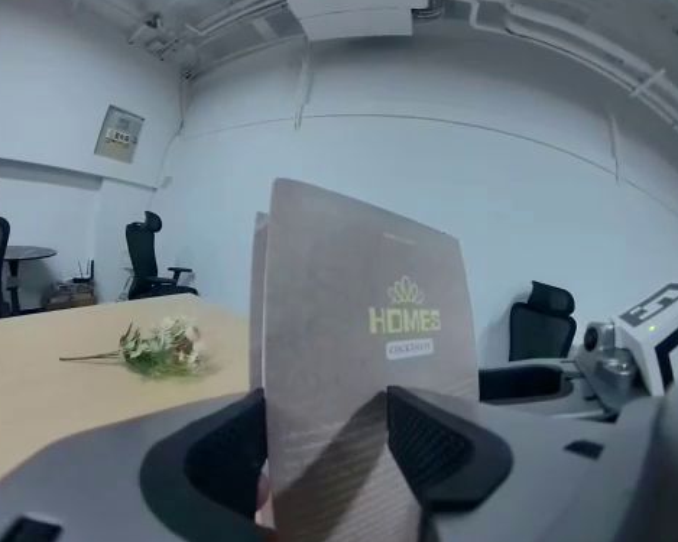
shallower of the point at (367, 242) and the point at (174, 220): The point at (367, 242)
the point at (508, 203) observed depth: 1199 mm
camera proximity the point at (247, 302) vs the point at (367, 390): The point at (367, 390)
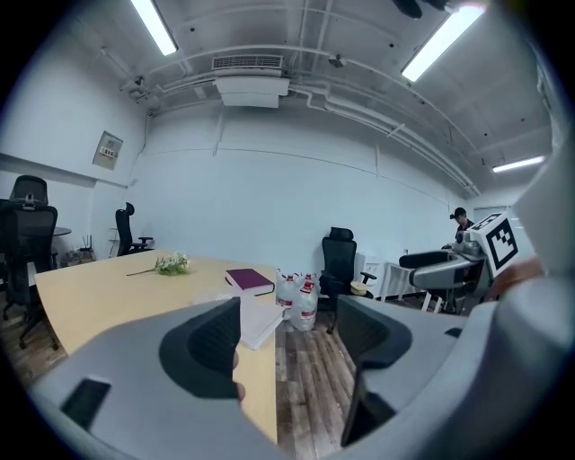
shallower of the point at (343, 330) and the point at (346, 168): The point at (343, 330)
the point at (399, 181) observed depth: 1964 mm
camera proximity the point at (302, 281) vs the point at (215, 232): The point at (302, 281)
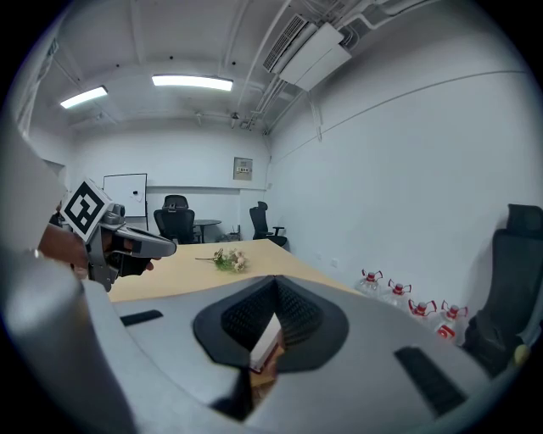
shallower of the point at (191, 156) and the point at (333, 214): The point at (333, 214)
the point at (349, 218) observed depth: 1260 mm
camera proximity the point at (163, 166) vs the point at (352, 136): The point at (352, 136)
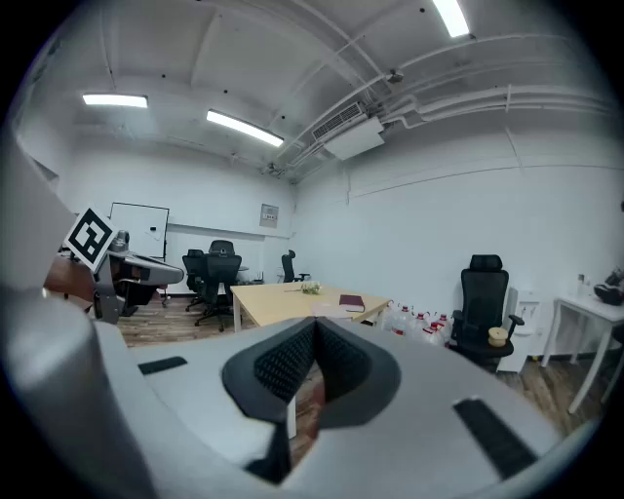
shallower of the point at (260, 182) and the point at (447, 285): The point at (447, 285)
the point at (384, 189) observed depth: 2035 mm
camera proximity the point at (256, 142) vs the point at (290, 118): The point at (290, 118)
